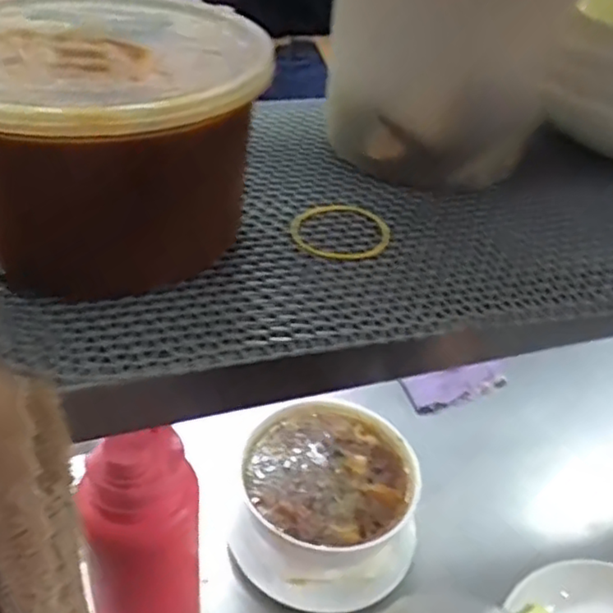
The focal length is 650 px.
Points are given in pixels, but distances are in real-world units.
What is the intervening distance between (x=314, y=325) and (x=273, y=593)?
436 mm

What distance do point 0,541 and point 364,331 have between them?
0.158 metres

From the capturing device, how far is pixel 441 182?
365mm

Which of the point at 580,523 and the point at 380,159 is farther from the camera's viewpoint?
the point at 580,523

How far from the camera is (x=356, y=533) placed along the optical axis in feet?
1.965

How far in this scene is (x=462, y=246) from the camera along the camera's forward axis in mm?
323

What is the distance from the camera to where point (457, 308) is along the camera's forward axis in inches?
11.17

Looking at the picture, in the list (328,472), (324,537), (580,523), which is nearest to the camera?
(324,537)

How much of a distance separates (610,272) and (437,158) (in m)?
0.110

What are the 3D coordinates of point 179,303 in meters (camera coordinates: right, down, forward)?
(-0.053, -0.001, 0.273)

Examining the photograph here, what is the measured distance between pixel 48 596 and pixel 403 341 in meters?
0.173

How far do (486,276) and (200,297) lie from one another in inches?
5.22

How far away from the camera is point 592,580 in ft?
2.061

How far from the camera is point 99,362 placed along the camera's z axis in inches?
9.48

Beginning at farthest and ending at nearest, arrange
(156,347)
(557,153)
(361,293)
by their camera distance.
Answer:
(557,153)
(361,293)
(156,347)

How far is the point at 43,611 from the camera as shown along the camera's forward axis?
0.847ft

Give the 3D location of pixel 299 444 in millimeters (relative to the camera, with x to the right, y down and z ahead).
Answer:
(-7, 143, 672)

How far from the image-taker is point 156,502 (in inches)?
17.44

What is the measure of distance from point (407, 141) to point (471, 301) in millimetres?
110

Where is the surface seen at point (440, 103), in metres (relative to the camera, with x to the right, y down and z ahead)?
(0.077, -0.116, 0.370)

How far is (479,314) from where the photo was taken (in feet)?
0.925

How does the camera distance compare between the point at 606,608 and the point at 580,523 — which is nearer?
the point at 606,608

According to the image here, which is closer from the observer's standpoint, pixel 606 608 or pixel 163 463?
pixel 163 463
